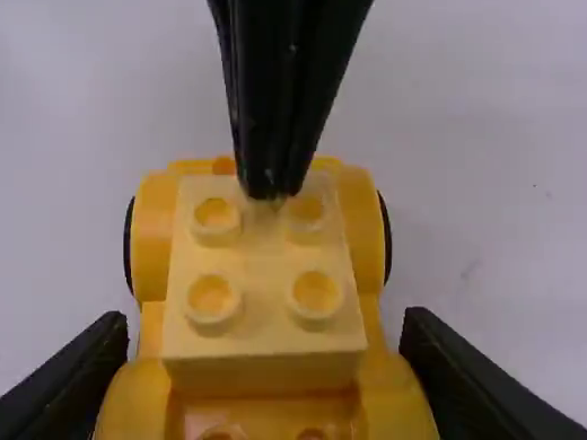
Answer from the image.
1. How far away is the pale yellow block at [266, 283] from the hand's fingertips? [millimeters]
24
